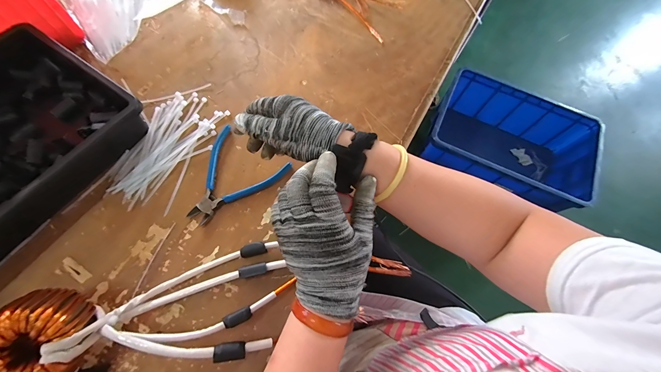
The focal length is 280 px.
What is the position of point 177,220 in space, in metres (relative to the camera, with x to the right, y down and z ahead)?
(-0.205, 0.046, 0.374)

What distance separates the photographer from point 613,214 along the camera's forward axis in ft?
3.766

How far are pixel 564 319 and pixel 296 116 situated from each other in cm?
27.2

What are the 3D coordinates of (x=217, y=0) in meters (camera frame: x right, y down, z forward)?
(-0.216, -0.352, 0.532)

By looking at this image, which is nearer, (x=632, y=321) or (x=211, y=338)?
(x=632, y=321)

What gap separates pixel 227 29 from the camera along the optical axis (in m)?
0.510

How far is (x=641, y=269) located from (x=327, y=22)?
0.540 metres

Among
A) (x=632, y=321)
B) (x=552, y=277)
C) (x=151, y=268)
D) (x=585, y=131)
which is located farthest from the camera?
(x=585, y=131)

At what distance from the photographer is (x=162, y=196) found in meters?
0.385

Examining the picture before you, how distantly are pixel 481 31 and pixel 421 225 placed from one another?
1.594m

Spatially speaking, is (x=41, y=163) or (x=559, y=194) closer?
(x=41, y=163)

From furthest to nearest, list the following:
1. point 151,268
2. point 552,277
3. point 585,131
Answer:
1. point 585,131
2. point 151,268
3. point 552,277

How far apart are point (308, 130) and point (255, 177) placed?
0.160 m

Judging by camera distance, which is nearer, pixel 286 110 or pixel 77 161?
pixel 286 110

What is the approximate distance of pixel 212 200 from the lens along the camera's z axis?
1.245 ft

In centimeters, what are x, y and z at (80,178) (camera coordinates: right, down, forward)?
(-34.0, -1.0, 37.9)

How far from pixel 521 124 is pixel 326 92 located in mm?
1133

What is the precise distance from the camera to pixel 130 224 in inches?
14.47

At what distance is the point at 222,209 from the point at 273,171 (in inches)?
3.44

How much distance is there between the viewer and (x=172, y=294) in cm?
33.6

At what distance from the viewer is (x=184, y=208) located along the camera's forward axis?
38.0cm

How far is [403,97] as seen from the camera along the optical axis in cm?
47.2

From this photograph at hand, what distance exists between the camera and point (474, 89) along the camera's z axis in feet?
3.871
